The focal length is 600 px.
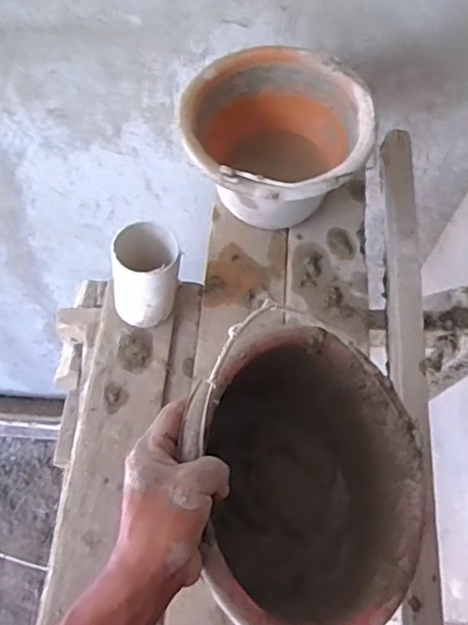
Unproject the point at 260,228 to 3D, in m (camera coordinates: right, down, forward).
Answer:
(0.040, -0.127, 0.899)

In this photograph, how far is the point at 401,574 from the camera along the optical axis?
0.526 metres

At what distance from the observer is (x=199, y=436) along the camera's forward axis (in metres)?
0.445

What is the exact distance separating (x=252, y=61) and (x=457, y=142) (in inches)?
20.74

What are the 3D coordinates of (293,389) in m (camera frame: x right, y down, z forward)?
(0.059, 0.076, 0.598)

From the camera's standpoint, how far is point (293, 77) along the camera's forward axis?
0.858 metres

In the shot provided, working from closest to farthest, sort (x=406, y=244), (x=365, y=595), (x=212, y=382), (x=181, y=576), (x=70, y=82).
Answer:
(x=181, y=576), (x=212, y=382), (x=365, y=595), (x=406, y=244), (x=70, y=82)

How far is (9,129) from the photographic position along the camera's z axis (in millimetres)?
1224

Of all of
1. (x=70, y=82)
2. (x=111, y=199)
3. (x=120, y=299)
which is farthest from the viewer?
(x=111, y=199)

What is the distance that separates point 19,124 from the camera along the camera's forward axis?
1205 millimetres

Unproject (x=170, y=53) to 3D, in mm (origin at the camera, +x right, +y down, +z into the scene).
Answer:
(-108, -438, 996)

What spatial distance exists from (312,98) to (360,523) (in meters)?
0.596

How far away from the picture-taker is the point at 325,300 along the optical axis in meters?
0.847

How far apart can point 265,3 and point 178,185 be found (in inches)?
19.92

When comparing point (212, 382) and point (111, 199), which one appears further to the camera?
point (111, 199)

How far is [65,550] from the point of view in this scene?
0.690m

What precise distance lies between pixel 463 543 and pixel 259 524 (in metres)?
0.822

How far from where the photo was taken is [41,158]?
129.7cm

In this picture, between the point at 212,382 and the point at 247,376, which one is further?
the point at 247,376

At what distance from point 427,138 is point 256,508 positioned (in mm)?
852

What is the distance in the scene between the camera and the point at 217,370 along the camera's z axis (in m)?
0.464

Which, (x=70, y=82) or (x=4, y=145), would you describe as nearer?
(x=70, y=82)

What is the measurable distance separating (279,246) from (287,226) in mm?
34
